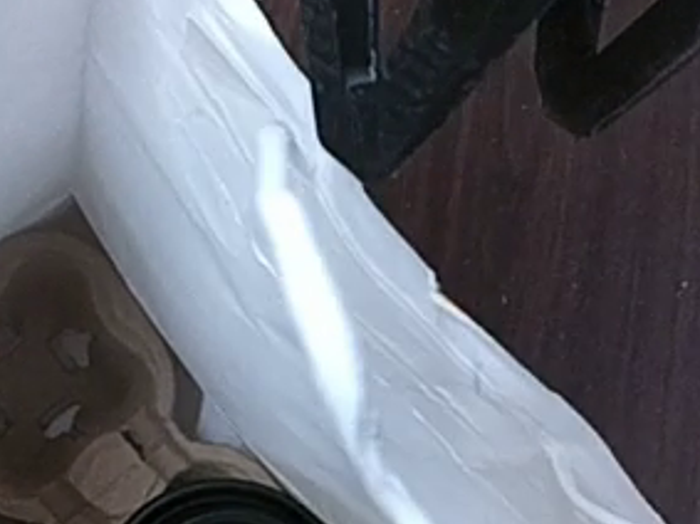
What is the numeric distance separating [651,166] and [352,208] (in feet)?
1.408

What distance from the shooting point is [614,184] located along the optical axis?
509mm

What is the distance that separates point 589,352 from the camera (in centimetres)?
47.5

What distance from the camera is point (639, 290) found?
0.499 m

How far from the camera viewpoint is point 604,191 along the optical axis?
505 millimetres

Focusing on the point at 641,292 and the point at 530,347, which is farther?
the point at 641,292

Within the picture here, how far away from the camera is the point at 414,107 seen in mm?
114

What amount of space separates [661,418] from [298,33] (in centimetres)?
31.3

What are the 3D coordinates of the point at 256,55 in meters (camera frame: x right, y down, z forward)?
(-0.017, -0.037, 0.149)

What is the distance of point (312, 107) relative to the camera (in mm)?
132

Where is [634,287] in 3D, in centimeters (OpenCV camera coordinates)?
(17.5, 1.4, 49.7)

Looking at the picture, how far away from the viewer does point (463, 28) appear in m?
0.099

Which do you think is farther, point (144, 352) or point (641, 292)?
point (641, 292)

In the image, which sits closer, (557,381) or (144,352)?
(144,352)

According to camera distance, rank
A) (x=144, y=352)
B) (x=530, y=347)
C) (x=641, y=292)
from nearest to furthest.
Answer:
(x=144, y=352)
(x=530, y=347)
(x=641, y=292)

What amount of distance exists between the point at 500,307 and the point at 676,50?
0.322 meters

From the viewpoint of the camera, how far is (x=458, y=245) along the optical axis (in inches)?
18.05

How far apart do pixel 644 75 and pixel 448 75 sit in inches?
2.55

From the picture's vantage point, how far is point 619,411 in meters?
0.474

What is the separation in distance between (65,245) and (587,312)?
295 mm

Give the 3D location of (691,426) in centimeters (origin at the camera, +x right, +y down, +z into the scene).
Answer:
(21.5, 10.1, 49.1)

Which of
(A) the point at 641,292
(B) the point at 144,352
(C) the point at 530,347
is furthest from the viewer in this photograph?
(A) the point at 641,292
